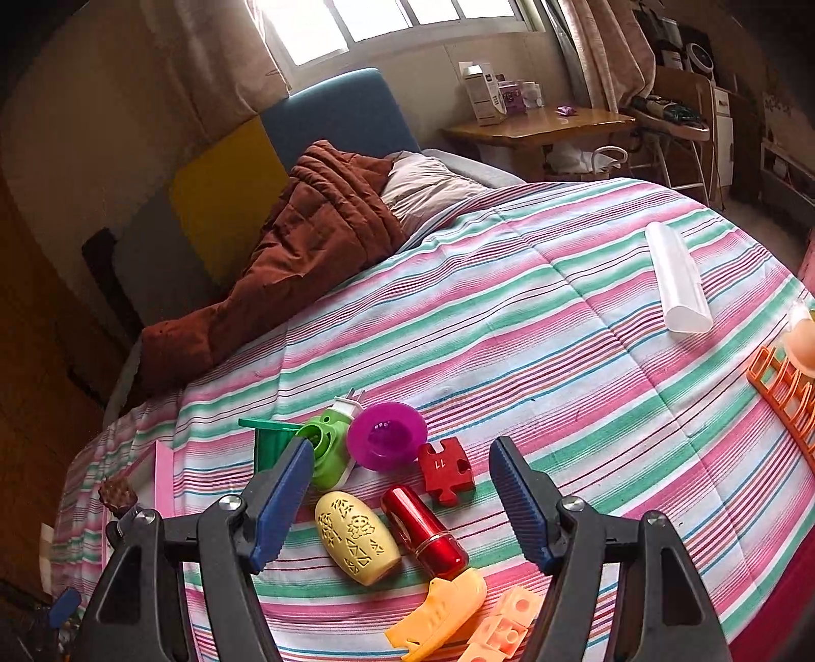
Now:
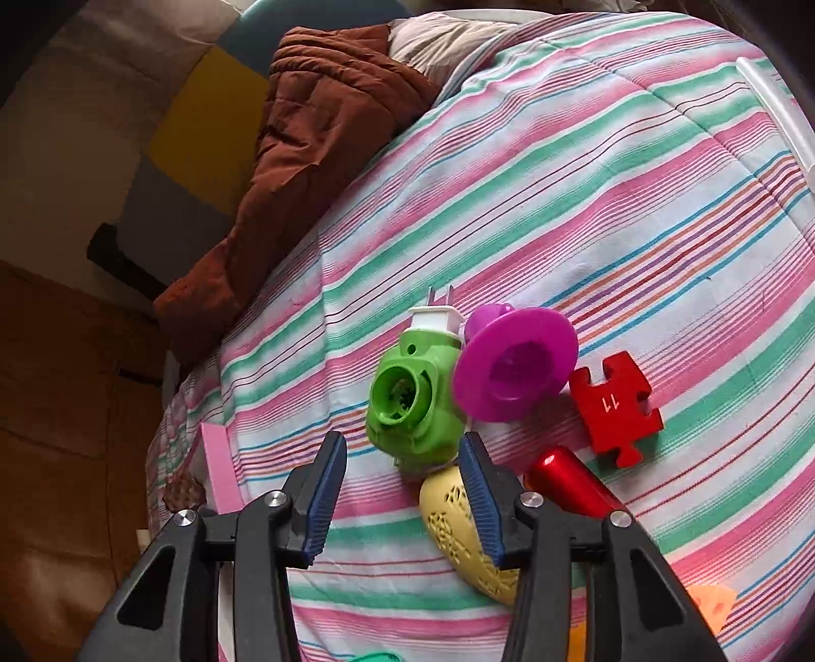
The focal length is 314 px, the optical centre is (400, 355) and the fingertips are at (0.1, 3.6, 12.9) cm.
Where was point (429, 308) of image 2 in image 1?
[345, 400]
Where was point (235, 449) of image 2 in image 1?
[179, 469]
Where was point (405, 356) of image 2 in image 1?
[321, 422]
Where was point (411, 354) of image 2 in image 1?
[325, 422]
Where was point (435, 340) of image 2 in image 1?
[341, 418]
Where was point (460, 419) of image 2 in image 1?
[344, 462]
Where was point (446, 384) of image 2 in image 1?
[339, 442]
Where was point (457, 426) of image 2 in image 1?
[340, 465]
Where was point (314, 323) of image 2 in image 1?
[269, 392]
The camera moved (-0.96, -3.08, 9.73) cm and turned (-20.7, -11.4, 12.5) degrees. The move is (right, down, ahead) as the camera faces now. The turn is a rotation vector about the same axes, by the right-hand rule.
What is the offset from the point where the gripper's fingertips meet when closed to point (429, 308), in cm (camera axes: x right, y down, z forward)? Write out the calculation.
In image 1: (345, 400)
Lens distortion: too large to triangulate
Depth by eye ≈ 15.8 cm
Right of the camera = (x - centre x) · depth / focal length = (429 - 400) · 15.8 / 314 = 1.5 cm
Down from the camera = (y - centre y) · depth / focal length = (308 - 355) · 15.8 / 314 = -2.4 cm
Offset = (right, down, depth) - fingertips = (1.5, -2.4, 15.8) - (0.1, 3.6, 12.9) = (1.4, -6.0, 2.9) cm
Would closing now pinch that exact spot? no
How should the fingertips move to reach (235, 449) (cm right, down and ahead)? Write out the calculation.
In image 1: (179, 469)
Lens distortion: too large to triangulate
Depth by eye ≈ 28.3 cm
Right of the camera ≈ -17.1 cm
Down from the camera ≈ 9.7 cm
Offset = (right, down, depth) - fingertips = (-17.1, 9.7, 28.3) - (0.1, 3.6, 12.9) = (-17.2, 6.1, 15.4) cm
Would closing now pinch that exact spot? no
